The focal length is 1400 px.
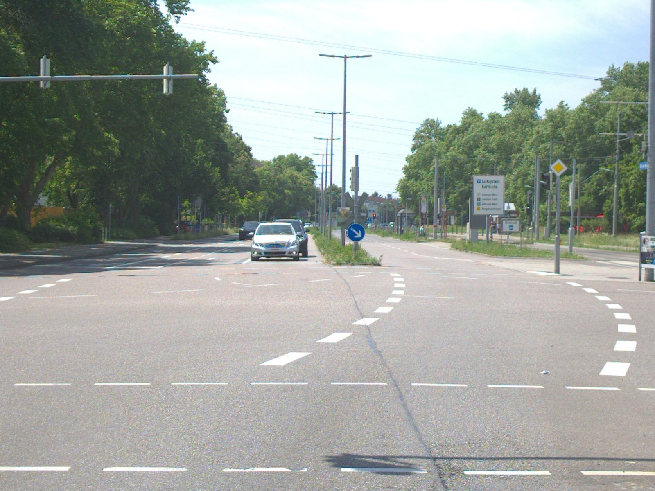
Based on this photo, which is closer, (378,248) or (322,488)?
(322,488)

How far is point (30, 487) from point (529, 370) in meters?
7.45

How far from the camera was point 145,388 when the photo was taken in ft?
40.3

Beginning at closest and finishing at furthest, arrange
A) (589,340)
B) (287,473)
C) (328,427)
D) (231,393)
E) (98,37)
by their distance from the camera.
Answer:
1. (287,473)
2. (328,427)
3. (231,393)
4. (589,340)
5. (98,37)

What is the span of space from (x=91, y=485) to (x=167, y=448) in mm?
1167

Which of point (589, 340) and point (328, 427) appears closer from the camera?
point (328, 427)

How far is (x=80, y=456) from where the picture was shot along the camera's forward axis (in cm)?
886

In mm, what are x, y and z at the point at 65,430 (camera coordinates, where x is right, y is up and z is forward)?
(-1881, -1315, 10074)

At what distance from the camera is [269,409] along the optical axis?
1107cm

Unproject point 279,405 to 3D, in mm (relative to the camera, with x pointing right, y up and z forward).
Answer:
(-387, -1276, 11281)

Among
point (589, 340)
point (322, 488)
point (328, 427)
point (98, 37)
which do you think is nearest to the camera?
point (322, 488)

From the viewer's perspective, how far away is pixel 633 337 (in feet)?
62.4

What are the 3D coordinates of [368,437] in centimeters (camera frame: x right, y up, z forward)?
(28, -131, 967)

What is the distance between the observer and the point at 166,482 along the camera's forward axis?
797cm

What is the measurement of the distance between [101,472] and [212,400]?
3.23 metres

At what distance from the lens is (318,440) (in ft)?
31.5

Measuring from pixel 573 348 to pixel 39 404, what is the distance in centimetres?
774

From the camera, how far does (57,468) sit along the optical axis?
28.0ft

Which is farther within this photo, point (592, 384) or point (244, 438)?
point (592, 384)

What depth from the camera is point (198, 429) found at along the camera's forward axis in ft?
32.6

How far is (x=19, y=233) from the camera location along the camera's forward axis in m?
62.5

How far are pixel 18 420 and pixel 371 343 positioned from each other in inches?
292

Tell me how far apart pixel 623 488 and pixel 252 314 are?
1439 centimetres
